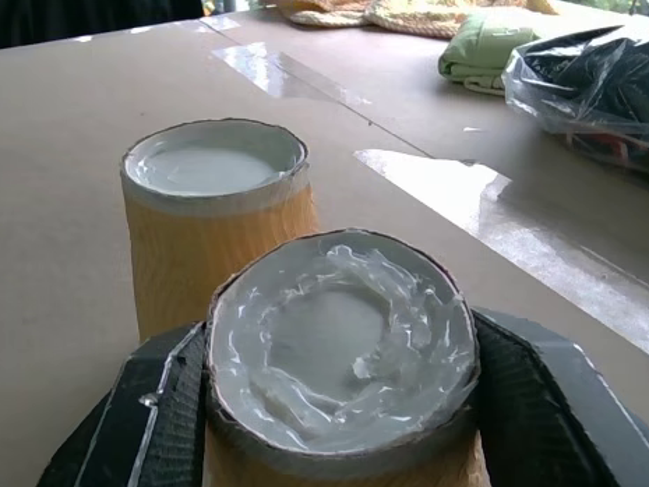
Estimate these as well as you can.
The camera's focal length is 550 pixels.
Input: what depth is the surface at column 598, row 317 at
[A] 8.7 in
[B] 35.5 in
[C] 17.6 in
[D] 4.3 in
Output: A
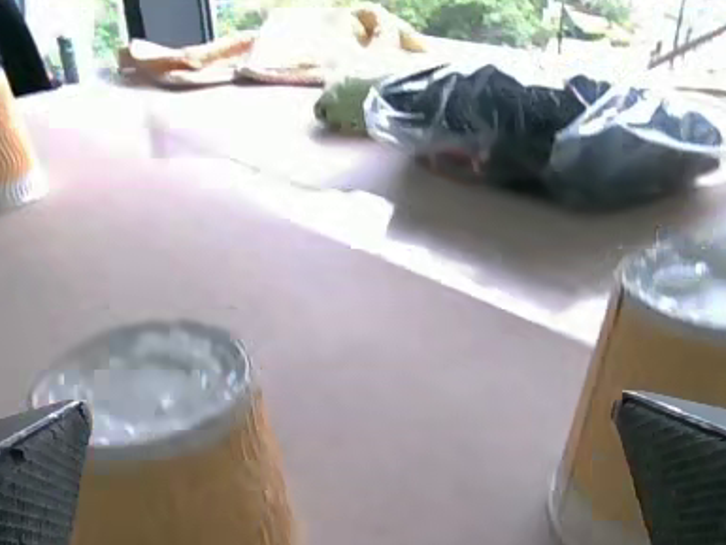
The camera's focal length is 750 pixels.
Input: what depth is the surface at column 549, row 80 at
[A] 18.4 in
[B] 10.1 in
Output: A
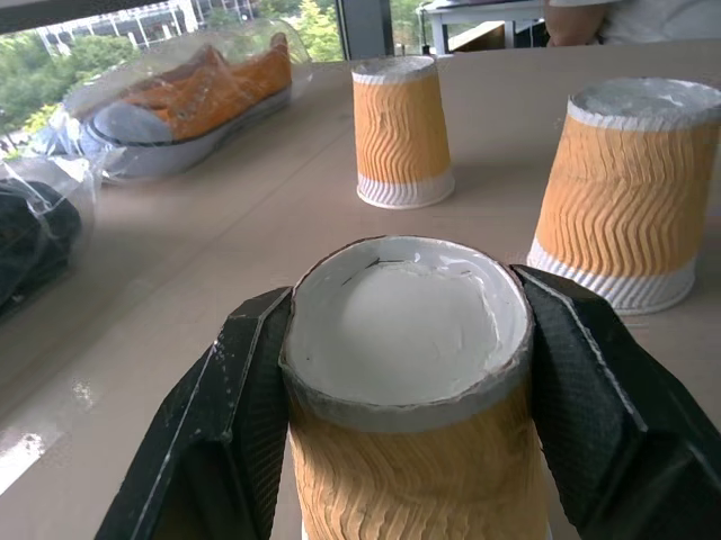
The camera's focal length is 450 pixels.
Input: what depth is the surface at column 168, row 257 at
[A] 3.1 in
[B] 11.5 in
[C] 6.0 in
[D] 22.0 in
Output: B
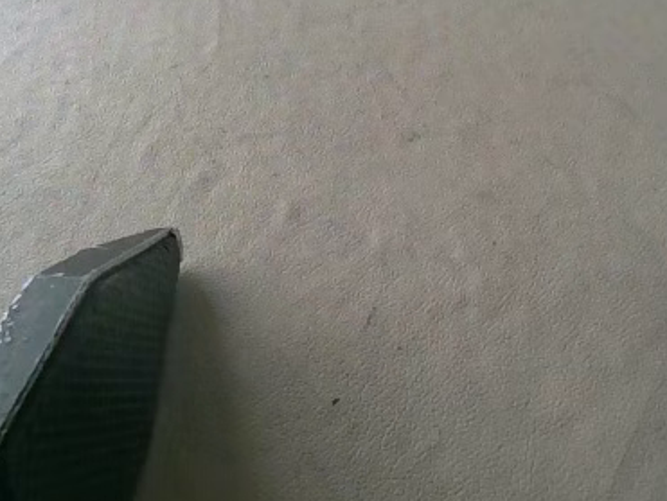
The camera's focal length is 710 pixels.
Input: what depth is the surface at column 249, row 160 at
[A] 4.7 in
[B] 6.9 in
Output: A
